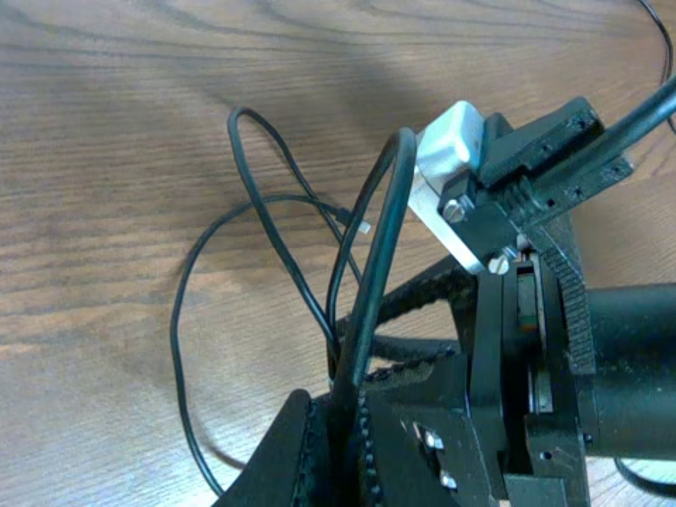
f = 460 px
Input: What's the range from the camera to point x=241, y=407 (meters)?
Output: 0.324
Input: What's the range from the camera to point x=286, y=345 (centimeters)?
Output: 34.7
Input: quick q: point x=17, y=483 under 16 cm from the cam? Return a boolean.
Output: False
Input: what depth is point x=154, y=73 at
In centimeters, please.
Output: 35.9
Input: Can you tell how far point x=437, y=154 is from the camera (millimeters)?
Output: 124
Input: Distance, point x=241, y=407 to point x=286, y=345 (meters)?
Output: 0.054
